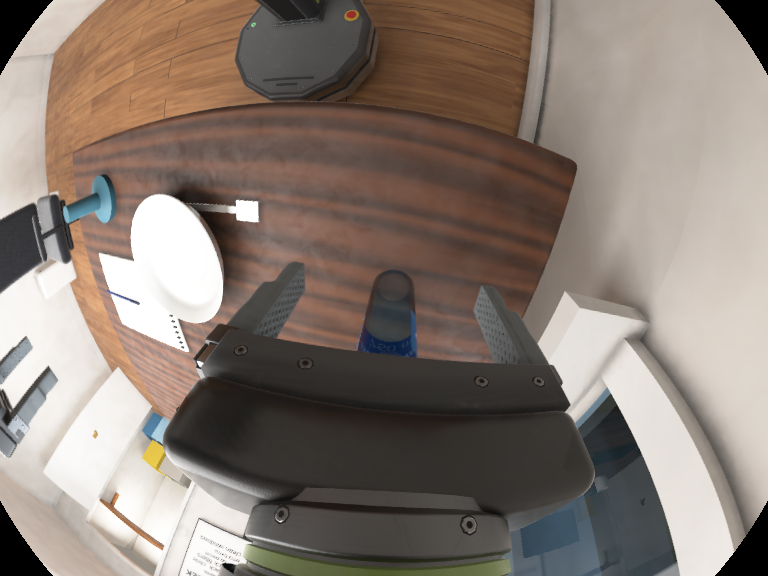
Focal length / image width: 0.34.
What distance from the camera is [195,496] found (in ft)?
6.497

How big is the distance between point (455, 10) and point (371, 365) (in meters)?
1.356

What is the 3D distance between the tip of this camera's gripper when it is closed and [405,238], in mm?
223

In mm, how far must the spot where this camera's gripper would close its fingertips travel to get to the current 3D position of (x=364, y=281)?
253

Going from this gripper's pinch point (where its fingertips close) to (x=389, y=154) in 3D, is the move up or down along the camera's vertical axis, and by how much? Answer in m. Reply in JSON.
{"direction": "up", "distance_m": 0.175}

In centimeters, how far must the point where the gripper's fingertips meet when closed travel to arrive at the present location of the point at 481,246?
25.5

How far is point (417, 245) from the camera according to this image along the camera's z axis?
1.240ft

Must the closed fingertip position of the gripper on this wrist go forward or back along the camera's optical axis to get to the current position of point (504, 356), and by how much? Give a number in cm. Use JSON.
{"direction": "back", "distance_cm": 4.9}

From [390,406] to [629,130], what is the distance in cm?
76.0

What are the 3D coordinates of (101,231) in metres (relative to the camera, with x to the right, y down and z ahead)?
(-0.751, -0.150, 0.401)

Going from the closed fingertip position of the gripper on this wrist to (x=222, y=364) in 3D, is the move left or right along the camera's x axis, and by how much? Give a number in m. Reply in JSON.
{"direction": "left", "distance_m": 0.051}

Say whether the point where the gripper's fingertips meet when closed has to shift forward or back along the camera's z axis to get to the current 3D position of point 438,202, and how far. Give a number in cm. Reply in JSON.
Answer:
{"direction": "forward", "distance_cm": 18.1}

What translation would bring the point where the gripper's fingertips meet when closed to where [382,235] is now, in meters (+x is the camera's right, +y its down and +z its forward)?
(-0.007, -0.075, 0.211)

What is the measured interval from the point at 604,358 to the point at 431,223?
1.347ft

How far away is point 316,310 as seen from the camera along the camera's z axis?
449 millimetres

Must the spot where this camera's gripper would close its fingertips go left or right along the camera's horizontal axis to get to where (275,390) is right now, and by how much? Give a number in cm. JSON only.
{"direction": "left", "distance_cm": 3.3}

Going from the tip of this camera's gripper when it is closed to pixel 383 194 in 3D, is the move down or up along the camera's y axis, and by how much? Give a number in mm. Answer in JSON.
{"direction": "up", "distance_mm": 127}

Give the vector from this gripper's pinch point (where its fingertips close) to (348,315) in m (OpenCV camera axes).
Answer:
(-0.066, 0.047, 0.285)

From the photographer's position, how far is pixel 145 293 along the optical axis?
1.530 feet

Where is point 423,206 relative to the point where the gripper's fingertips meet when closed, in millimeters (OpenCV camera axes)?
(49, -112, 185)
